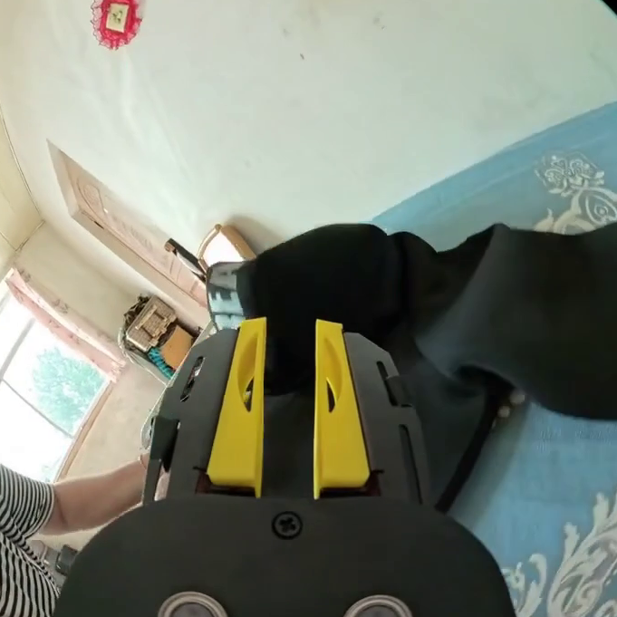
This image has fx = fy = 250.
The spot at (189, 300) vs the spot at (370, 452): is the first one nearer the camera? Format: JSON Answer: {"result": false}
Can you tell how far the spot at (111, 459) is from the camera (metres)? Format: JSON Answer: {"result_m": 2.15}
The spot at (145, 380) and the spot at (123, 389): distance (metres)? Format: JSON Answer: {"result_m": 0.31}
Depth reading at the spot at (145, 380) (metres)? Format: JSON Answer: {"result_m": 2.62}
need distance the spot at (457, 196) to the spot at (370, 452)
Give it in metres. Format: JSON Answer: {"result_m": 0.57}
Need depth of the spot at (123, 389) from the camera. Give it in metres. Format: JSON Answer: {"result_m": 2.47}
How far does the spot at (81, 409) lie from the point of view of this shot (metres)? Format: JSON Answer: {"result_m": 2.24}
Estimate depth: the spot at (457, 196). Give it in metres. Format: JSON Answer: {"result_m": 0.46}
